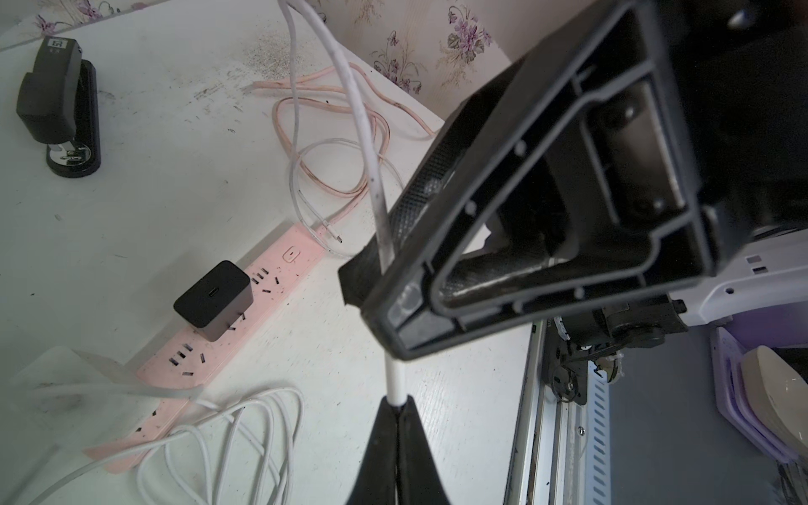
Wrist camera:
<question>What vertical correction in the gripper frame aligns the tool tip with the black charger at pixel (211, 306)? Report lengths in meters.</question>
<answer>0.042 m down</answer>
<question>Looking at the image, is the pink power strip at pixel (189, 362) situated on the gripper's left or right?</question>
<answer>Left</answer>
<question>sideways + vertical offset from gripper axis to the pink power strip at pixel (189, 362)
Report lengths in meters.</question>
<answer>0.172 m to the left, 0.094 m down</answer>
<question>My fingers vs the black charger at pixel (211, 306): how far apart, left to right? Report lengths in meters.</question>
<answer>0.139 m to the left</answer>
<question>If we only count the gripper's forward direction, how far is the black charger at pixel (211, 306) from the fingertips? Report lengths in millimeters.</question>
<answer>Around 107 mm</answer>
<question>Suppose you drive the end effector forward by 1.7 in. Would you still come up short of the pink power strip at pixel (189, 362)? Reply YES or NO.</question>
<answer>YES</answer>
